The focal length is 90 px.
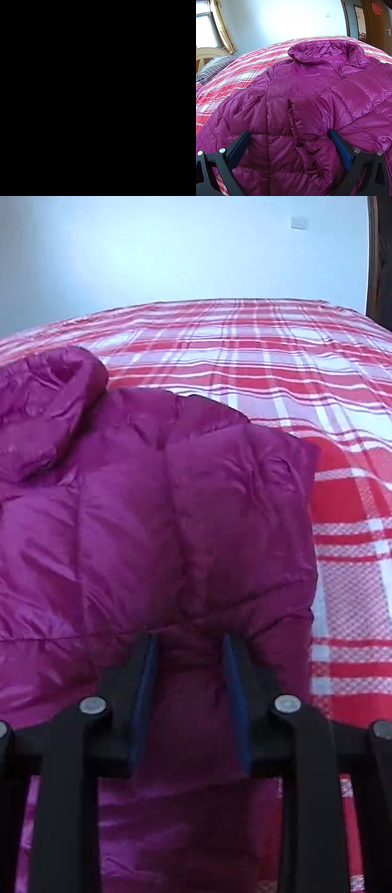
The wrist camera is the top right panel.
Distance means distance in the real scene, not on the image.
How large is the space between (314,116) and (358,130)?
0.058 meters

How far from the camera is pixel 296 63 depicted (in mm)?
224

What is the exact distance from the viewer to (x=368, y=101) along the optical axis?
10.4 centimetres

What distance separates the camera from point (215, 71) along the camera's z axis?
2.297ft

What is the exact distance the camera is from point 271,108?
0.414 feet

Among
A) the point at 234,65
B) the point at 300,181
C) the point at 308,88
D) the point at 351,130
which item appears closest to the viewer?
the point at 300,181

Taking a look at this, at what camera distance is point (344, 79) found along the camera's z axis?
0.158 metres

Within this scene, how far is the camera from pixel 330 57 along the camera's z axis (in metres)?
0.253

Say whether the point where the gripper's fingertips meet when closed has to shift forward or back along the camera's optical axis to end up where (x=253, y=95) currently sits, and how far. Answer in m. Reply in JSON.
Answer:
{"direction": "forward", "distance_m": 0.032}

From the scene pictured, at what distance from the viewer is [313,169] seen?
0.238ft

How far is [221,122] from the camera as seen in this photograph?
0.129m

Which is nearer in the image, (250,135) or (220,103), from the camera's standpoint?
(250,135)

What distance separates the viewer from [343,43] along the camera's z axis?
24.0cm

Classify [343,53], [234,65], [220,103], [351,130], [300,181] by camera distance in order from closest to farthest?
[300,181], [351,130], [220,103], [343,53], [234,65]

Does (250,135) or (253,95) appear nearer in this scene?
(250,135)

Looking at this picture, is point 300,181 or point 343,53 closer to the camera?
point 300,181

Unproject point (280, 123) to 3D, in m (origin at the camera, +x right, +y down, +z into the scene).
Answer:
(-0.015, 0.030, 0.109)

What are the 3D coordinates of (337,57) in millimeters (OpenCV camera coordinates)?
(137, -127, 247)

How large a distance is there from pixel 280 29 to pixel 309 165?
86.72 inches

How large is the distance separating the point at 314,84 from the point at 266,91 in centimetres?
8.5

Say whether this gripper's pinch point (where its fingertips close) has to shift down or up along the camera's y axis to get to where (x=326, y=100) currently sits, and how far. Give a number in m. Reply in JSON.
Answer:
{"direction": "up", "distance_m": 0.040}

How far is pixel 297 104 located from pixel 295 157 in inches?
2.42

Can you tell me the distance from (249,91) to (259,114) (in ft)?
0.265

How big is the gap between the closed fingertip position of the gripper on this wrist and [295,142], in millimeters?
37

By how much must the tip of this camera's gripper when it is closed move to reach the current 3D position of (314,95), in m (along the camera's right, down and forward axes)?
(0.037, -0.047, 0.008)

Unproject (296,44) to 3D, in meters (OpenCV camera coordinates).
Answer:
(0.010, -0.164, 0.251)

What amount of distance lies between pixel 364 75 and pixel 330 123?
0.153m
